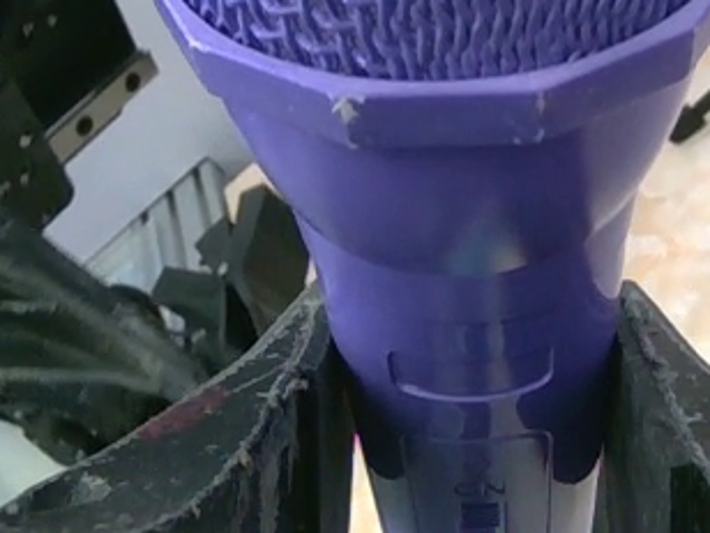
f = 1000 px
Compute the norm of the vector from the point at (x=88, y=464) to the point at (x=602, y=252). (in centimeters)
Approx. 5.2 cm
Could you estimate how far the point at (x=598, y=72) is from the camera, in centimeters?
Approx. 7.8 cm
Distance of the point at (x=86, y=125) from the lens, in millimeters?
Approx. 289 mm
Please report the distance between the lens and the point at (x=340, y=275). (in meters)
Approx. 0.106 m
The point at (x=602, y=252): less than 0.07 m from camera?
No
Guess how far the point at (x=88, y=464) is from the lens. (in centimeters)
Approx. 8.8 cm
